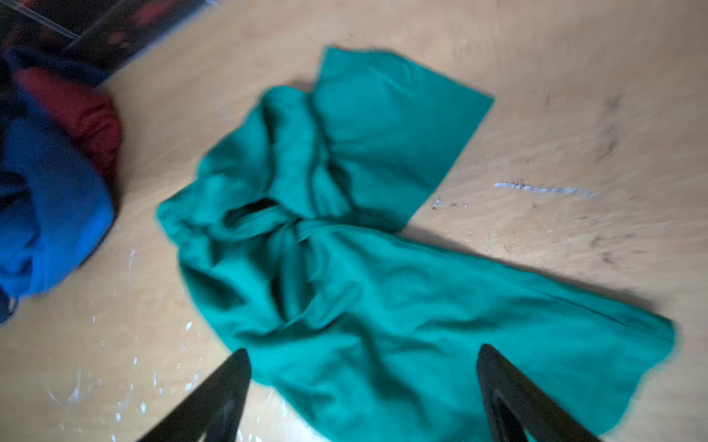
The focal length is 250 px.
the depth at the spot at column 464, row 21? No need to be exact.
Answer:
21 cm
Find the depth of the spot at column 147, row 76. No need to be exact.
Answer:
36 cm
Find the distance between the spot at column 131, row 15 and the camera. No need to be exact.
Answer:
35 cm
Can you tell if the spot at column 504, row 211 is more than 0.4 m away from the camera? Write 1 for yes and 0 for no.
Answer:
0
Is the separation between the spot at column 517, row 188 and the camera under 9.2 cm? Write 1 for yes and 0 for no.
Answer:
0
